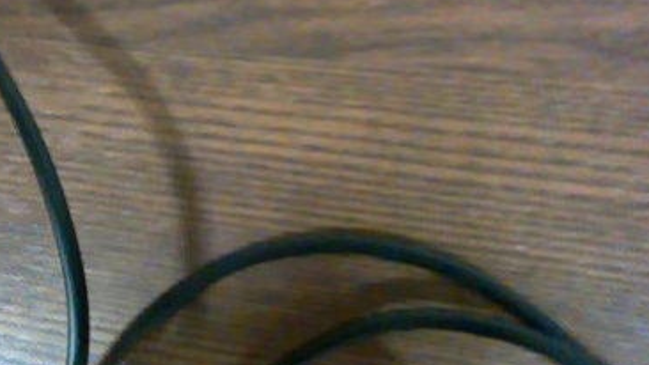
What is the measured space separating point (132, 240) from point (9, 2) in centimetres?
5.7

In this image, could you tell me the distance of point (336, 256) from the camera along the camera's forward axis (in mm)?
105

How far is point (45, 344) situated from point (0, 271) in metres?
0.018

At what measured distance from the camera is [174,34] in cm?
11.2

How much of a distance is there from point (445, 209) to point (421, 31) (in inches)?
1.28

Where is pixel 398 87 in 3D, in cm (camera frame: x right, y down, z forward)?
(1.3, -1.7, 10.8)

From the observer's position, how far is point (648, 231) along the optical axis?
0.103 metres

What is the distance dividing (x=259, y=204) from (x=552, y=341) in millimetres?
55

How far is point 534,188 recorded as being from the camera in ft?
0.343

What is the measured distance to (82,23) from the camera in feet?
0.370

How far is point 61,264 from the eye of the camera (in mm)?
107

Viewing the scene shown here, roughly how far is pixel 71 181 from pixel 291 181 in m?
0.044

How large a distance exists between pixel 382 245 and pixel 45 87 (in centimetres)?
7.4

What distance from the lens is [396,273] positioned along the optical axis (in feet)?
0.341

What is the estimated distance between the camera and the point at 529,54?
108 millimetres

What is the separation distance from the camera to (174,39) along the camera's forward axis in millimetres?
111

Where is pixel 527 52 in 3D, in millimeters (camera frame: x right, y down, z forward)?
(34, -22, 108)

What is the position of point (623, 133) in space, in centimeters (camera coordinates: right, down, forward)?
(4.9, -0.8, 10.5)
